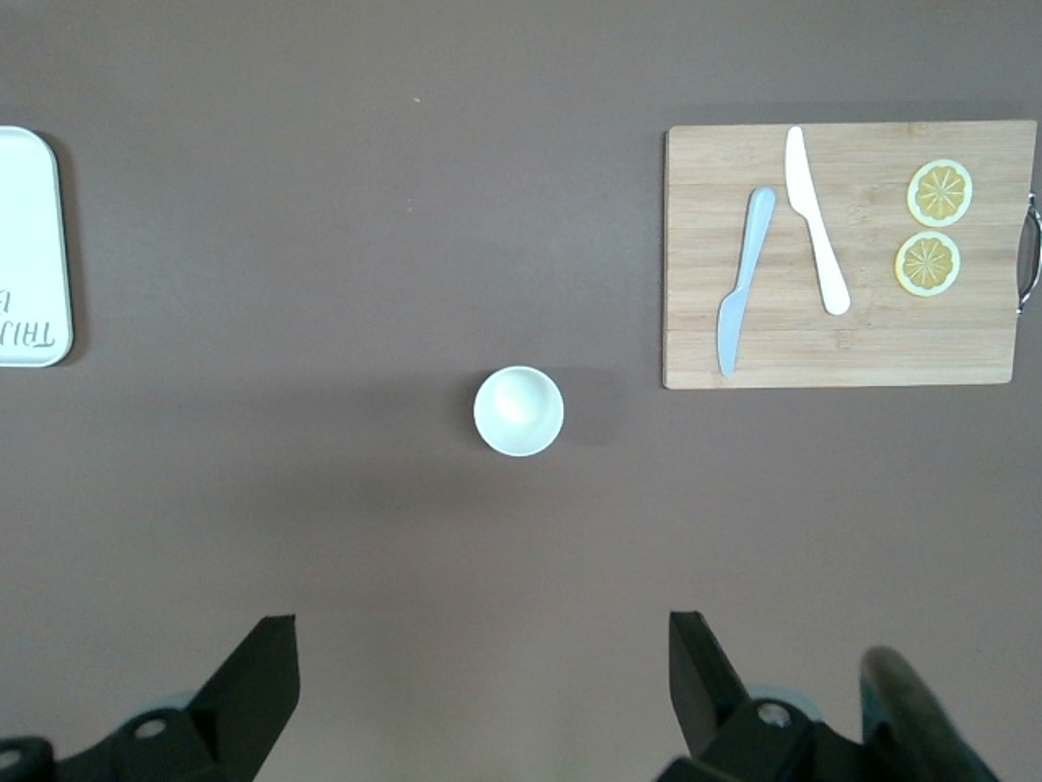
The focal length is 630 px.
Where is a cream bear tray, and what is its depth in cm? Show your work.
Pixel: (33, 227)
Edges: (37, 134), (37, 367)
Size in the image = 367 - 134 = 233 px
True size: about 21.6 cm
Distance from the camera = focal length * true size / size in the image = 630 * 21.6 / 233 = 58.4 cm
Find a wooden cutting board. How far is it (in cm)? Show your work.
Pixel: (849, 351)
Edges: (847, 122), (851, 386)
Size in the image = sqrt((851 - 847)^2 + (386 - 122)^2) = 264 px
True size: about 24.4 cm
Distance from the camera = focal length * true size / size in the image = 630 * 24.4 / 264 = 58.2 cm
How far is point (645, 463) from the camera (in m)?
0.62
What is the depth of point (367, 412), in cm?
61.8
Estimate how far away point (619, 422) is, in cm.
62.0
